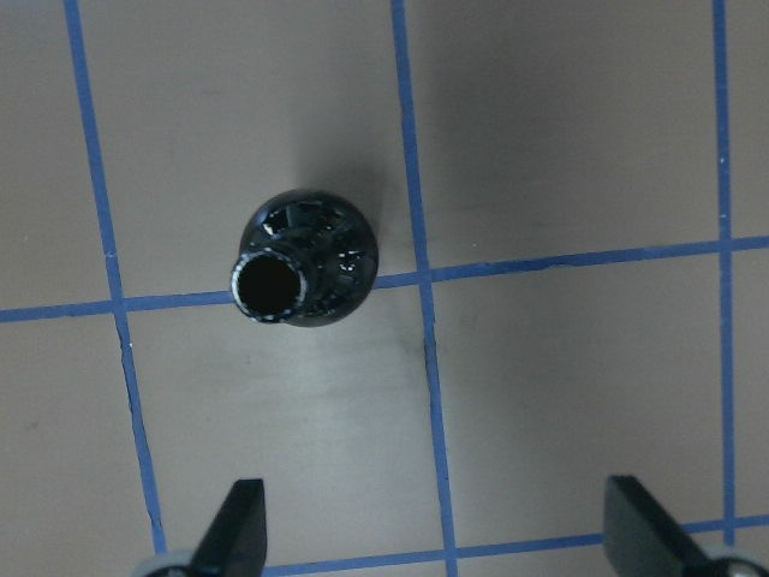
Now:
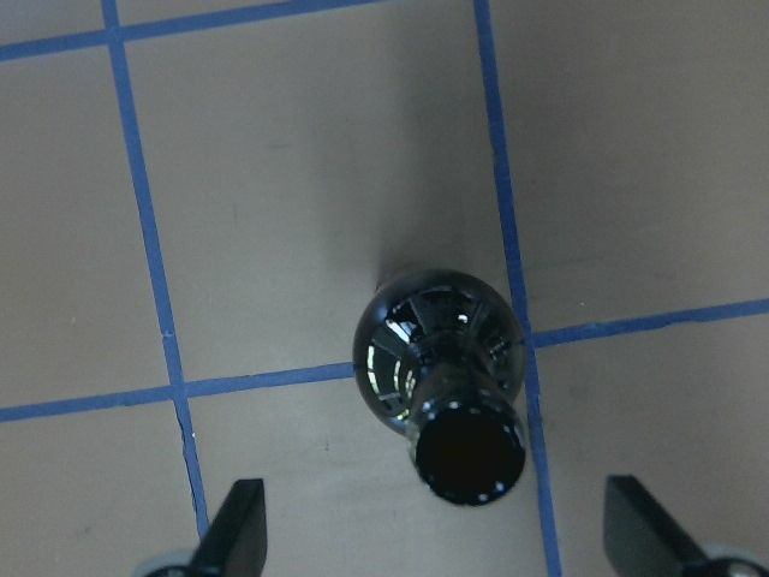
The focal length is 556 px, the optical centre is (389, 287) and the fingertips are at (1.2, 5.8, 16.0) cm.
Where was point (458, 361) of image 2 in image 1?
[302, 248]
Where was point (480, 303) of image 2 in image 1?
[345, 219]
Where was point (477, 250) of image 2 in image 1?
[385, 193]
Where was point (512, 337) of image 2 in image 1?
[369, 249]
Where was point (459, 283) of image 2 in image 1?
[333, 202]
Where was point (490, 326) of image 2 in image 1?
[349, 237]
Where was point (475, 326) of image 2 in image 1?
[334, 233]
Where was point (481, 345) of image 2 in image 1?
[338, 246]
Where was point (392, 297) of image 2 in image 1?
[273, 205]
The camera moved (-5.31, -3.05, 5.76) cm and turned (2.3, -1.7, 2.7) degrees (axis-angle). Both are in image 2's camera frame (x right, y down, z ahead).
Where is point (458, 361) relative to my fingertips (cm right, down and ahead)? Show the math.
Same point in image 1: (302, 248)
Lens distortion: small
Without the rotation = (302, 248) rotated by (-2.3, 1.7, -2.7) degrees = (318, 274)
Parallax in x = 318 − 458 = -140 px
Pixels from centre = 318 − 389 = -71 px
Depth = (focal length × move right − pixels from centre × move ahead) ÷ parallax = (556 × (-5.31) − (-71) × 5.76) ÷ (-140) = (-2952.36 − (-408.96)) ÷ (-140) = -2543.4 ÷ (-140) = 18.2 cm
Right of the camera = (x − centre x) × depth ÷ focal length = (458 − 389) × 18.2 ÷ 556 = 2.3 cm
Down from the camera = (y − centre y) × depth ÷ focal length = (361 − 287) × 18.2 ÷ 556 = 2.4 cm
Offset = (right, down, depth) − fingertips = (2.3, 2.4, 18.2) − (1.2, 5.8, 16.0) = (1.1, -3.4, 2.2) cm
If I closed now, would that point be between the fingertips? no
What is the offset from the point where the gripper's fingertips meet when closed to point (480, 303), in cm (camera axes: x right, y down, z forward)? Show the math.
Same point in image 1: (345, 219)
Lens distortion: small
Without the rotation = (345, 219) rotated by (-2.3, 1.7, -2.7) degrees = (359, 243)
Parallax in x = 359 − 480 = -121 px
Pixels from centre = 359 − 389 = -30 px
Depth = (focal length × move right − pixels from centre × move ahead) ÷ parallax = (556 × (-5.31) − (-30) × 5.76) ÷ (-121) = (-2952.36 − (-172.8)) ÷ (-121) = -2779.56 ÷ (-121) = 23.0 cm
Right of the camera = (x − centre x) × depth ÷ focal length = (480 − 389) × 23.0 ÷ 556 = 3.8 cm
Down from the camera = (y − centre y) × depth ÷ focal length = (303 − 287) × 23.0 ÷ 556 = 0.7 cm
Offset = (right, down, depth) − fingertips = (3.8, 0.7, 23.0) − (1.2, 5.8, 16.0) = (2.6, -5.1, 7.0) cm
If I closed now, would that point be between the fingertips? no
